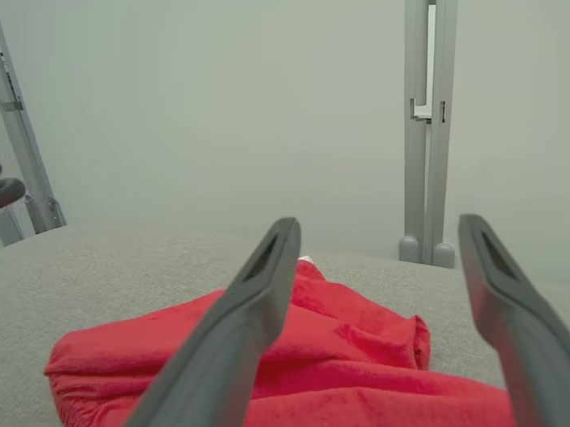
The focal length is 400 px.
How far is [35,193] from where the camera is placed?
121.5cm

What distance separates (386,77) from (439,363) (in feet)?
1.68

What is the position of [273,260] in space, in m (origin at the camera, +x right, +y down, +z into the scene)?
(-0.002, 0.011, 0.097)

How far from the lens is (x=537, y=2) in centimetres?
49.2

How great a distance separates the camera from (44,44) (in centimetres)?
102.4

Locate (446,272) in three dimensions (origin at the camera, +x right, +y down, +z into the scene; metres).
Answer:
(0.178, 0.066, 0.419)

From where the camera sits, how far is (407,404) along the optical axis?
203 millimetres

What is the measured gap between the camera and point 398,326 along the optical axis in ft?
0.92

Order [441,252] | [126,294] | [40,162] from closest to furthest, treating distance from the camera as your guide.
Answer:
[126,294]
[441,252]
[40,162]

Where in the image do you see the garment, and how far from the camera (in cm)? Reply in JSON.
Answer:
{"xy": [365, 407], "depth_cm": 21.4}

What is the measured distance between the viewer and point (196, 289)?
1.389 feet

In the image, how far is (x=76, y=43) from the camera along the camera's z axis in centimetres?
97.4

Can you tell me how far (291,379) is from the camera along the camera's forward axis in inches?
10.14

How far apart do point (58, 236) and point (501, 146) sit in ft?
2.24

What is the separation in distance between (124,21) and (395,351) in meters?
0.90

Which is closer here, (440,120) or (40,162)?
(440,120)

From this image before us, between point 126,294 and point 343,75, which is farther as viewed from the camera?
point 343,75

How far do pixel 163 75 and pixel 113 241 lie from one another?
454mm
